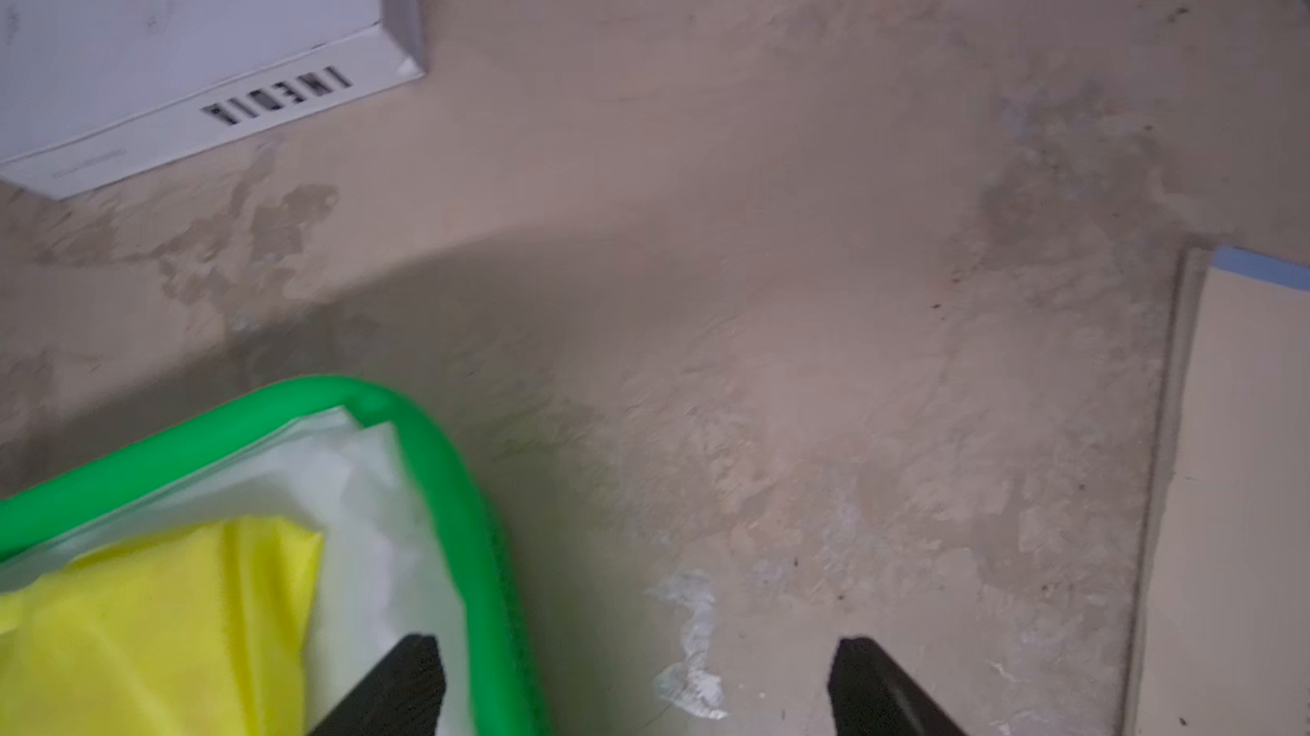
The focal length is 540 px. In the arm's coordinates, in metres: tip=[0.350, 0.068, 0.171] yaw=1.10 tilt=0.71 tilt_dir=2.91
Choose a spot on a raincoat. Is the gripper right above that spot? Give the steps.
Raincoat: pixel (86, 679)
Where the gripper would land: (704, 566)
Offset right in the picture ≈ -0.181 m
Offset up in the picture ≈ -0.025 m
Picture right, in the arm's axes = (cos(yaw), sin(yaw)) = (cos(1.10), sin(1.10)) = (0.454, 0.891)
Picture up, in the arm's axes = (-sin(yaw), cos(yaw)) = (-0.891, 0.454)
Move = offset right * picture right + offset up * picture up = -0.181 * (0.454, 0.891) + (-0.025) * (-0.891, 0.454) = (-0.060, -0.173) m
Target = tip + move = (0.350, 0.068) + (-0.060, -0.173) = (0.290, -0.105) m
Distance to move = sqrt((-0.060)^2 + (-0.173)^2) = 0.183 m
Lined up (within 0.02 m)? 0.183 >= 0.02, so no
